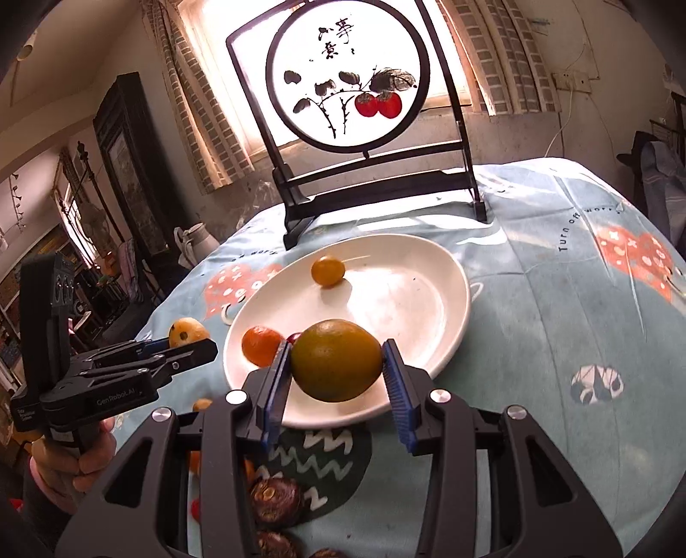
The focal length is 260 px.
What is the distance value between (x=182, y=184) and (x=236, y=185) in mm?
453

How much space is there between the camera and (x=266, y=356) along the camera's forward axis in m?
0.228

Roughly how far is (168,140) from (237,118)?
1.889 feet

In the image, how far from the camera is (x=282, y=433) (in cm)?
18.4

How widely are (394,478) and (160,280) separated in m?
2.069

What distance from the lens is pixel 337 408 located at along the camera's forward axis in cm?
18.8

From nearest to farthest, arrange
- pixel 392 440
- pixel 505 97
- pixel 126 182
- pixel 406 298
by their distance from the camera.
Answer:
pixel 392 440
pixel 406 298
pixel 505 97
pixel 126 182

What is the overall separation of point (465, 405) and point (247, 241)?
1.955 ft

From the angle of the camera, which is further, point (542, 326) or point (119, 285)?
point (119, 285)

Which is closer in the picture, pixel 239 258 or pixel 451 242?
pixel 451 242

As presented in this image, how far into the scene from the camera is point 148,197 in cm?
121.4

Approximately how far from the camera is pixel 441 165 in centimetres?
91.5

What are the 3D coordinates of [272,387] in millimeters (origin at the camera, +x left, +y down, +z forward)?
(24, 38, 86)

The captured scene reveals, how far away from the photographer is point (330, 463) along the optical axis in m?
0.155

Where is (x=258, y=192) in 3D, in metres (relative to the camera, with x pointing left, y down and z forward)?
(0.380, -0.405, 1.137)

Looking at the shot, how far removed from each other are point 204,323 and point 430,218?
381 mm

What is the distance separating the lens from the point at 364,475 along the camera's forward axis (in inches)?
5.61

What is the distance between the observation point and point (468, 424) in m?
0.061

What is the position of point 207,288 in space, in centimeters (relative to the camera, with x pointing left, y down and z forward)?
(23.8, 1.6, 43.3)

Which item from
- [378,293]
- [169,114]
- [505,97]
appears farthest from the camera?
[169,114]

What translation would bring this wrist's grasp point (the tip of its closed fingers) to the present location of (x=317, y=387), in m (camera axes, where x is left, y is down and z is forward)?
(0.011, 0.009, -0.025)

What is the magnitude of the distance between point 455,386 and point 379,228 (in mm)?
290

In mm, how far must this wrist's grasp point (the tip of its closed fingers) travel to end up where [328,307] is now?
174

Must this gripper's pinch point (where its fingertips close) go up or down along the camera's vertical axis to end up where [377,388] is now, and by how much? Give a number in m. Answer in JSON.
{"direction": "down", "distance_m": 0.048}

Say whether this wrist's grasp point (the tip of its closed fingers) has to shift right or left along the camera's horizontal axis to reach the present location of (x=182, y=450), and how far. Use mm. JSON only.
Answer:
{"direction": "left", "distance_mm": 51}

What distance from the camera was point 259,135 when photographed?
1.085 metres

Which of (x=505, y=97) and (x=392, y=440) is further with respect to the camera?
(x=505, y=97)
